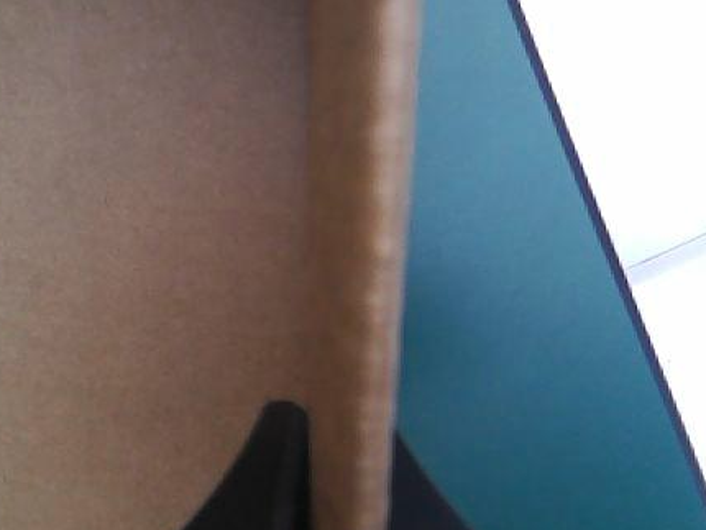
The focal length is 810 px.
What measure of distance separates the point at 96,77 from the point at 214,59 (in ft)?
0.070

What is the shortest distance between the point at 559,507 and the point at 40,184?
13.8cm

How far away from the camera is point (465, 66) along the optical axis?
18.2 cm

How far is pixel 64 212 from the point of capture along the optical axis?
0.146 m

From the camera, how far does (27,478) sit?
156 millimetres

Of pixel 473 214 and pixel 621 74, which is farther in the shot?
pixel 621 74

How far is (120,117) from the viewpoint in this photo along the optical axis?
0.144 m

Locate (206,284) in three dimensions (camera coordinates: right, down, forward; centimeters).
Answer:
(-2.7, 0.4, 15.0)

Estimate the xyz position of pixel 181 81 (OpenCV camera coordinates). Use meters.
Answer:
(-0.031, -0.033, 0.144)

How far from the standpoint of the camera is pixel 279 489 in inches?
3.62

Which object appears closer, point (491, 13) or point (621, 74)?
point (491, 13)

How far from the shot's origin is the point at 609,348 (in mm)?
194

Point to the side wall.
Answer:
(365, 220)

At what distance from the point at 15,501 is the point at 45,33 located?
89 mm

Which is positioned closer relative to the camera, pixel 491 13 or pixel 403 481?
pixel 403 481

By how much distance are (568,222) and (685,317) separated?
5.17 inches

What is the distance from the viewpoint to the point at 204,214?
148mm

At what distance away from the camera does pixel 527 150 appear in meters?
0.186
